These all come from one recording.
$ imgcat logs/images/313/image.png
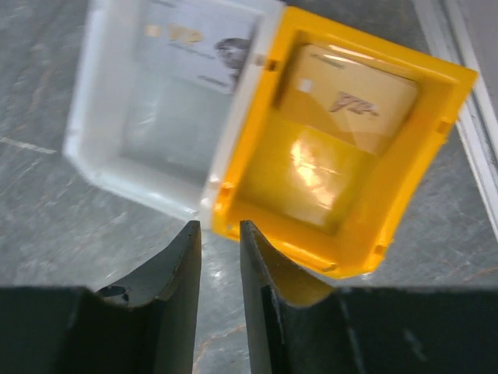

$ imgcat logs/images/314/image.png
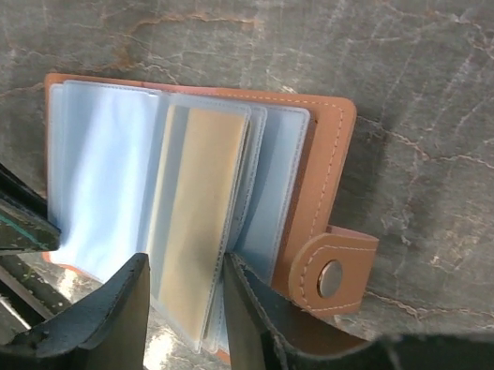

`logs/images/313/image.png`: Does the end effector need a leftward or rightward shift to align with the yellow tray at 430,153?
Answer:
right
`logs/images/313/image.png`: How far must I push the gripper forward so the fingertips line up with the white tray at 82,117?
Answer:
11.3 cm
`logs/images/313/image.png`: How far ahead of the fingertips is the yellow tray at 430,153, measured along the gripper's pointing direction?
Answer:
6.6 cm
